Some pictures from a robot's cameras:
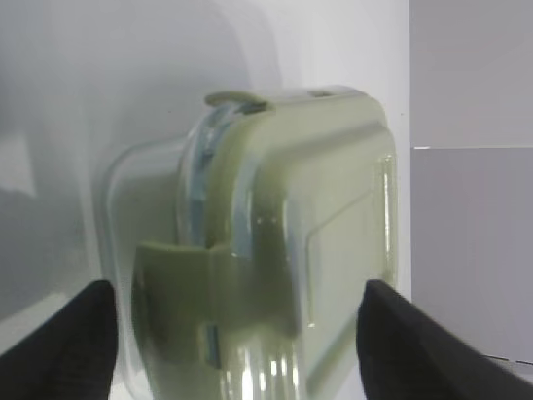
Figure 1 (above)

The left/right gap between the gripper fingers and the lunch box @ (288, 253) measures 1.2 centimetres to the right.
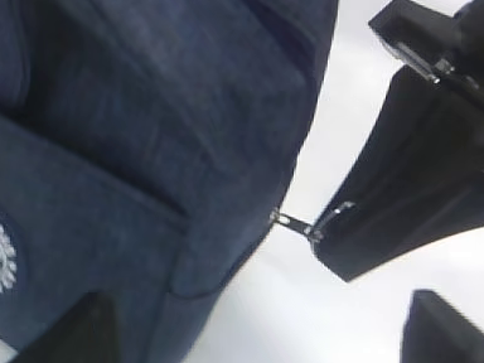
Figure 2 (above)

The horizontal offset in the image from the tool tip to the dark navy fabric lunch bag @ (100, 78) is 4.6 centimetres to the left.
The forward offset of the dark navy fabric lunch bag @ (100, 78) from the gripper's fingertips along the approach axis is 7.7 centimetres.
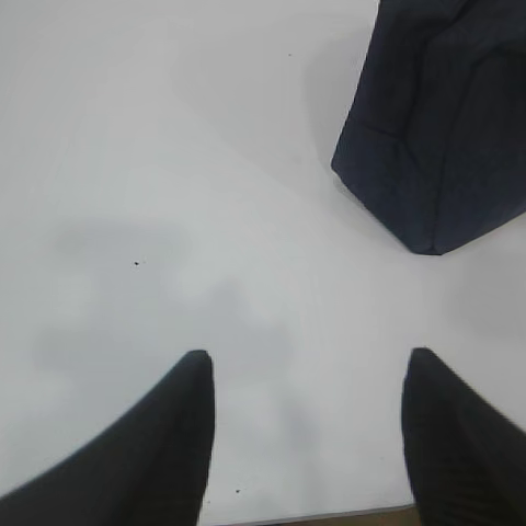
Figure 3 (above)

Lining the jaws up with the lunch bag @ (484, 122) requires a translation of 11.3 centimetres to the right and 2.6 centimetres up.
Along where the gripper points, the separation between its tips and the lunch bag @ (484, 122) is 24.8 centimetres.
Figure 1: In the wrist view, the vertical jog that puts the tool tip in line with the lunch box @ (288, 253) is 1.9 centimetres up.
